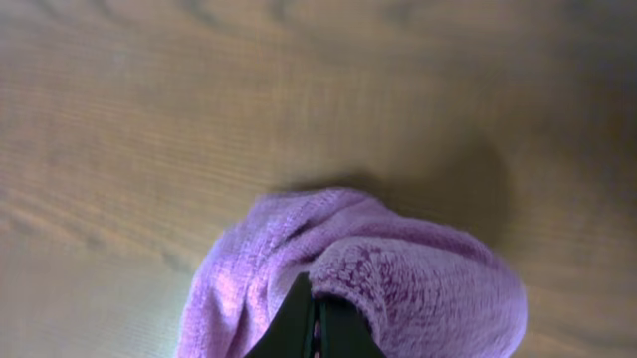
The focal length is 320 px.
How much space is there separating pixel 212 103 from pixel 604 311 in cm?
33.4

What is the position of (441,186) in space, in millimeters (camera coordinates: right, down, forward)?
(95, 7, 243)

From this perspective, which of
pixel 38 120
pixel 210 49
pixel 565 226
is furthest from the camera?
pixel 38 120

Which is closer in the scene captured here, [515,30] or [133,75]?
[515,30]

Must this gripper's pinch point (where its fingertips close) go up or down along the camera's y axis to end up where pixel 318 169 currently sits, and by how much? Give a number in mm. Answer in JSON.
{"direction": "up", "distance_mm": 41}

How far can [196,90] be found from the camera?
11.74 inches

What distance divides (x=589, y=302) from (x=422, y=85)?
7.51 inches

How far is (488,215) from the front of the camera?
23.4 cm

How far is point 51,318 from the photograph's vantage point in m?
0.291

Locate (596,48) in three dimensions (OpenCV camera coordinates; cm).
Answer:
(20.8, -9.6, 23.7)

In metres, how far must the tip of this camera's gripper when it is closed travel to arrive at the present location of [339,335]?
0.036

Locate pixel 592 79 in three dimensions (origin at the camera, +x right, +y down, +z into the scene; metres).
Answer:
(0.203, -0.072, 0.234)

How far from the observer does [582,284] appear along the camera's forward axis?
0.216 m

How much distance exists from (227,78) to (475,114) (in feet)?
0.697

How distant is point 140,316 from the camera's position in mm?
274

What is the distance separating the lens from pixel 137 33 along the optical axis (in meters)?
0.323

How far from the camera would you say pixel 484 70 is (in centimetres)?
25.0

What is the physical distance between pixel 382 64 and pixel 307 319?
0.243m

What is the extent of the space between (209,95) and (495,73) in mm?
241

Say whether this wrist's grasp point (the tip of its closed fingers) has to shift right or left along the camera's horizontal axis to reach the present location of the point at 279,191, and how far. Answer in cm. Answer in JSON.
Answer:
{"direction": "left", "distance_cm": 3.0}

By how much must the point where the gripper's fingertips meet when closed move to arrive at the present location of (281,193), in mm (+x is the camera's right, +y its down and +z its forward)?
(-28, -22, 172)

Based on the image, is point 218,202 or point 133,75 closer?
point 218,202

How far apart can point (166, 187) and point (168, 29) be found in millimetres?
158

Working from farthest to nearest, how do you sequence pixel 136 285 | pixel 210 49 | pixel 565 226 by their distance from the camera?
pixel 210 49
pixel 136 285
pixel 565 226

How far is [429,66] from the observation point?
25.9cm

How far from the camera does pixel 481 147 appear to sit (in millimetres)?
242

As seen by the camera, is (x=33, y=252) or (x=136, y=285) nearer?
(x=136, y=285)
